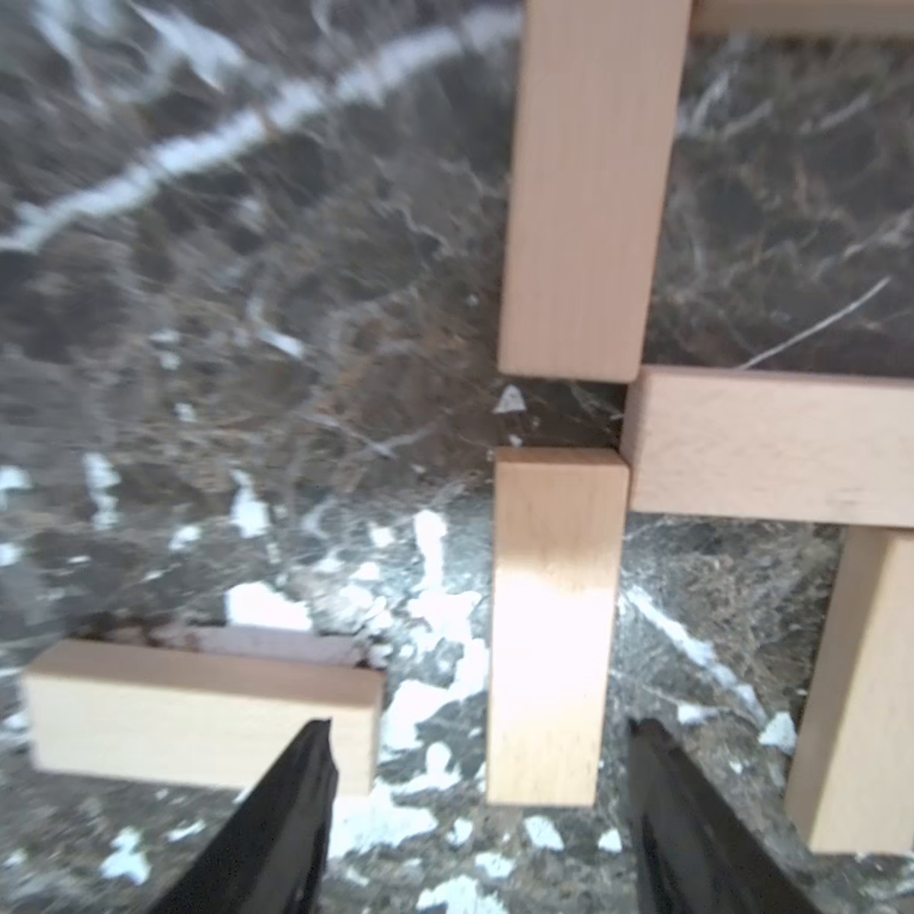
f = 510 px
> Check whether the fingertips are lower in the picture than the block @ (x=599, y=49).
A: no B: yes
B: yes
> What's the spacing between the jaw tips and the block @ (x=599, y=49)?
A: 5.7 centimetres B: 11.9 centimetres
B: 11.9 centimetres
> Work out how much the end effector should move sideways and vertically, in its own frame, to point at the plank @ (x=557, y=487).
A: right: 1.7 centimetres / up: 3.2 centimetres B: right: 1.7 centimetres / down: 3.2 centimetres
A: right: 1.7 centimetres / up: 3.2 centimetres
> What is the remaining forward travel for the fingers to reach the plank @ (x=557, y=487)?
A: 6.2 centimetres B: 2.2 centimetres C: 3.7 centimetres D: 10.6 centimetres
C: 3.7 centimetres
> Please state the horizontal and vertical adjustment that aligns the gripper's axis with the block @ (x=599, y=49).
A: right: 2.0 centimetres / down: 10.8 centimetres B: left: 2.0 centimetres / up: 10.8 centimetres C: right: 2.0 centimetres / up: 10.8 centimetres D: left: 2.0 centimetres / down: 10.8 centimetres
C: right: 2.0 centimetres / up: 10.8 centimetres
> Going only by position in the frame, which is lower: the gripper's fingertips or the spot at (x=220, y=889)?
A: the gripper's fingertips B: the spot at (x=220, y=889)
B: the spot at (x=220, y=889)
